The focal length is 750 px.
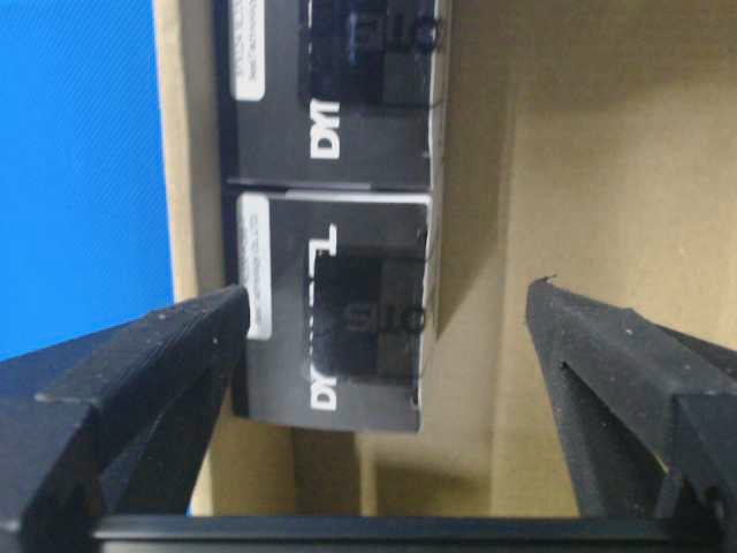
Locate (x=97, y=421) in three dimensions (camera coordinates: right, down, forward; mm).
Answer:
(-32, 16, 89)

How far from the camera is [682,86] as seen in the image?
201 millimetres

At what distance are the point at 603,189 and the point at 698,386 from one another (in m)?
0.128

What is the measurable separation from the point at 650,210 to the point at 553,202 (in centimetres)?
2.7

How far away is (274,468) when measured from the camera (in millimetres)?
232

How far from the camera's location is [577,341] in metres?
0.125

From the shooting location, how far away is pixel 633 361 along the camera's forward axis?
0.104 metres

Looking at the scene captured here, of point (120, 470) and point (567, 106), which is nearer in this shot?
point (120, 470)

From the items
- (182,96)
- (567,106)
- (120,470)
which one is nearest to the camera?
(120,470)

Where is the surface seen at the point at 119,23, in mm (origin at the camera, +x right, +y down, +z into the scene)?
(-71, -76, 216)

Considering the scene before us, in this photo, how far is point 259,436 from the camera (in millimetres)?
214

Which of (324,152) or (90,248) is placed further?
(90,248)

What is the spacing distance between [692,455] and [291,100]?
0.111m

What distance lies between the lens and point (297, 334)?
0.180m

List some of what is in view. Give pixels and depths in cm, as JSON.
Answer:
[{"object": "box", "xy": [335, 312], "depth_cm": 17.7}]

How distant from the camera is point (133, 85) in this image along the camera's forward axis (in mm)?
221

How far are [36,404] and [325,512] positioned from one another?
0.186m

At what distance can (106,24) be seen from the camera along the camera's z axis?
0.216 m
